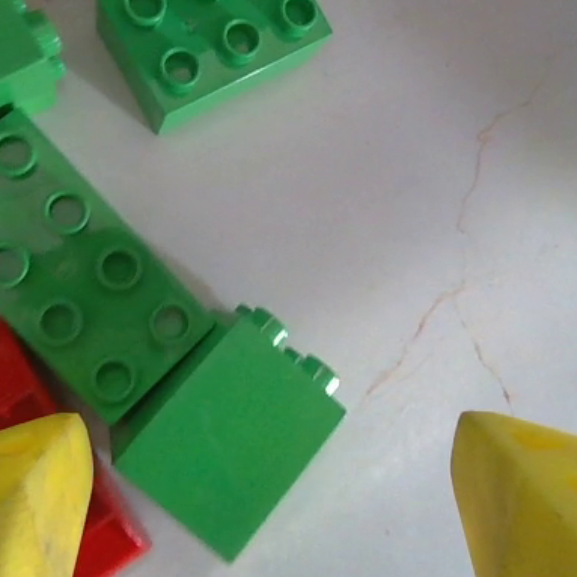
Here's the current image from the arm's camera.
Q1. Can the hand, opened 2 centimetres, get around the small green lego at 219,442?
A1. No.

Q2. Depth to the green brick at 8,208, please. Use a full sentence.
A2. The distance from the camera to the green brick at 8,208 is 12.0 centimetres.

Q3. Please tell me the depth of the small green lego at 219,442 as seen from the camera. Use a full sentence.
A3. The range from the camera to the small green lego at 219,442 is 11.7 centimetres.

